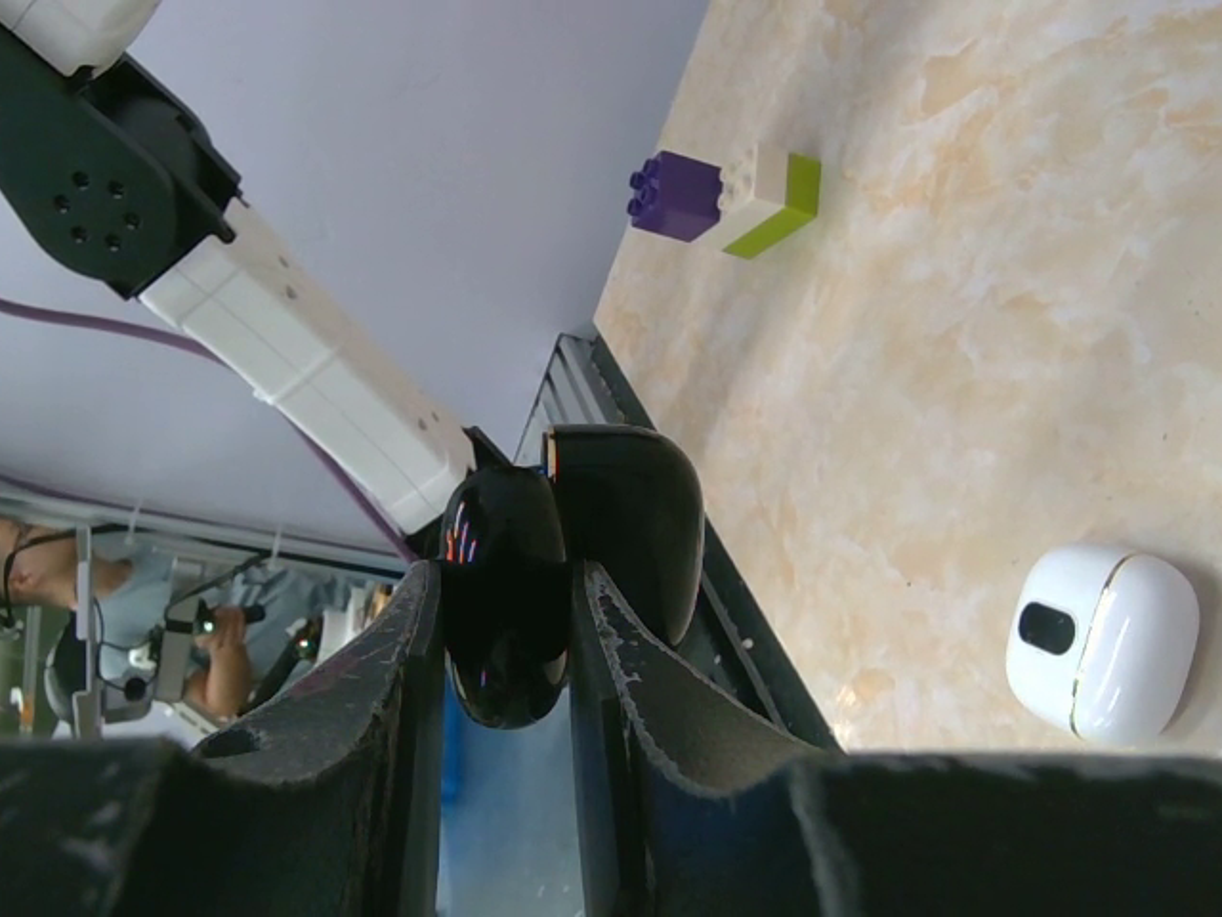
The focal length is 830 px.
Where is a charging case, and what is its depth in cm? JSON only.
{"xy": [1106, 616], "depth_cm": 21.6}
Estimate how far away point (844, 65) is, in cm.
42.7
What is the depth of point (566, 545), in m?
0.14
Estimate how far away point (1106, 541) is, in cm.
24.5
